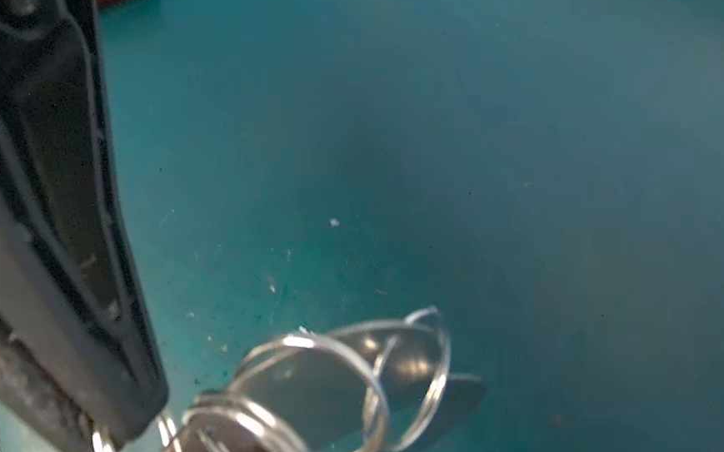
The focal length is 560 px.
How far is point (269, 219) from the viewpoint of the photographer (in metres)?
0.399

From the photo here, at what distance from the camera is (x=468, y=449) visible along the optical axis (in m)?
0.324

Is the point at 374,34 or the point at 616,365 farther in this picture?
the point at 374,34

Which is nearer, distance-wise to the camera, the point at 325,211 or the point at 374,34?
the point at 325,211

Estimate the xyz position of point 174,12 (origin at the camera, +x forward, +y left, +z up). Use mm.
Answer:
(523, 184, 197)

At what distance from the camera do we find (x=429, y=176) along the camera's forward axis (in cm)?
42.1

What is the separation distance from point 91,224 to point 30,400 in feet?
0.099

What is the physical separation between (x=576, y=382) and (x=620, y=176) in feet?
0.466

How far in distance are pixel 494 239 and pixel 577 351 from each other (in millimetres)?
78

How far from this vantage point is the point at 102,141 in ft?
0.312

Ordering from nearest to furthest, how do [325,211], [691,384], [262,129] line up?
[691,384] → [325,211] → [262,129]

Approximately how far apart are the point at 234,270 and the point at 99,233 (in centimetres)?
29.4

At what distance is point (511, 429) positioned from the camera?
33.2 cm

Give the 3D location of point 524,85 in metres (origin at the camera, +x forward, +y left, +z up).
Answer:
(0.466, -0.113, 0.098)

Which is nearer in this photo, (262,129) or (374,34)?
(262,129)

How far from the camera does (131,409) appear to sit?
79mm

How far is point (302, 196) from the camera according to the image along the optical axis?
40.9 cm

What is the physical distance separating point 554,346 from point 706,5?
12.01 inches

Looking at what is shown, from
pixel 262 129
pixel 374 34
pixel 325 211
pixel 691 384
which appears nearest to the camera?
pixel 691 384

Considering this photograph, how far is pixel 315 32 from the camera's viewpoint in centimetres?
50.2

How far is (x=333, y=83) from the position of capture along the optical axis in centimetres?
46.9

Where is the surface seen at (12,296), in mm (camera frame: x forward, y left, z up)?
(64, 45, -9)

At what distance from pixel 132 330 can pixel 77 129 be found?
0.120 ft
